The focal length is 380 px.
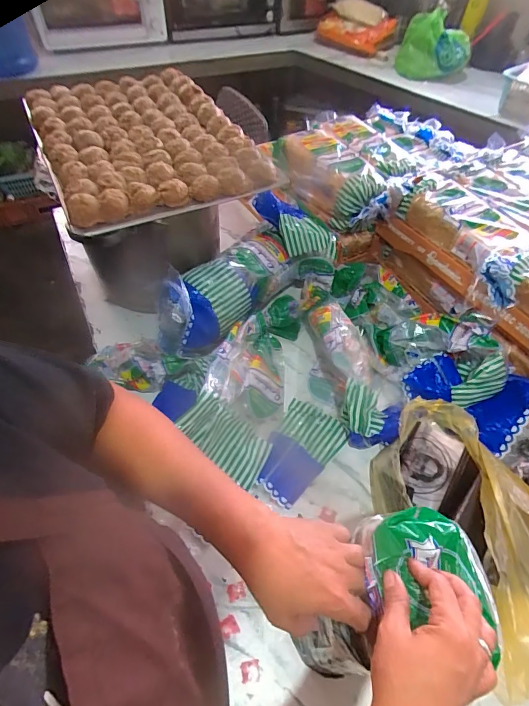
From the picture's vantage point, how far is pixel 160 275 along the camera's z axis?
2.198 feet

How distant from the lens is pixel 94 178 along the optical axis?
56.7 cm

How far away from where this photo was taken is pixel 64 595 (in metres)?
0.22

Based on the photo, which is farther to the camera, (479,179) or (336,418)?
(479,179)

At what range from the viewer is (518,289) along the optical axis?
1.968ft

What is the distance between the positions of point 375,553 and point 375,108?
1382 mm

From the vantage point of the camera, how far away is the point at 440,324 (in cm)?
68.1

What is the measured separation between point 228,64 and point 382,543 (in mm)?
2584

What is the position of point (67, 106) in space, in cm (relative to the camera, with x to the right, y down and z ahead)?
(-36.8, -46.1, 71.4)

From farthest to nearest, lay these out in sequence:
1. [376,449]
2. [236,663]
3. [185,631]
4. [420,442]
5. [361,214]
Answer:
[361,214]
[376,449]
[420,442]
[236,663]
[185,631]

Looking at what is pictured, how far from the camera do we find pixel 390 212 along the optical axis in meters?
0.75

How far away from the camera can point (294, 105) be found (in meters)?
2.32

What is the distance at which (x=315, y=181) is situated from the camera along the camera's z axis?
84.1cm

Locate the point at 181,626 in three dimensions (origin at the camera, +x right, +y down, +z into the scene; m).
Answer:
(-0.063, 0.208, 0.291)

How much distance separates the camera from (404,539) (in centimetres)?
35.7

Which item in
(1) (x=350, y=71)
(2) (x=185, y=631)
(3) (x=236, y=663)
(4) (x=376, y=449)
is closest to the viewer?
(2) (x=185, y=631)

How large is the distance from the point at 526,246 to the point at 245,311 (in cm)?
49.7

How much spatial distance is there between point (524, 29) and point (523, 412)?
1.85 metres

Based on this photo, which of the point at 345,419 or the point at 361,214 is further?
the point at 361,214

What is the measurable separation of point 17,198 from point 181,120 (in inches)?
79.14

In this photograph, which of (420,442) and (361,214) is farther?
(361,214)

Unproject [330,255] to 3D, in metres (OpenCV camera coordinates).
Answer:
(0.138, -0.204, 0.798)

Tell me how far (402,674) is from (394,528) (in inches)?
4.29
